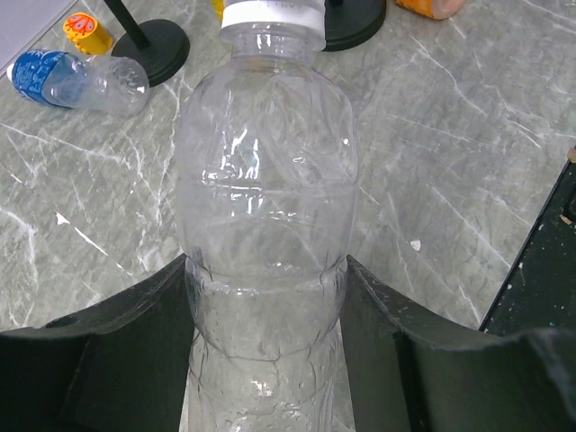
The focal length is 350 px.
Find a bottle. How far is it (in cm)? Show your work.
Location: (58, 78)
Edge pixels: (75, 107), (80, 57)
Size in the image = sqrt((80 - 75)^2 + (107 - 57)^2) = 50 px
Physical size: about 6.7 cm
Distance = focal length * physical size / size in the image = 350 * 6.7 / 50 = 46.9 cm
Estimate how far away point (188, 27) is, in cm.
48.0
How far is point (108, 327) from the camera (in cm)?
7.2
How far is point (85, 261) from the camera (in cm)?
37.3
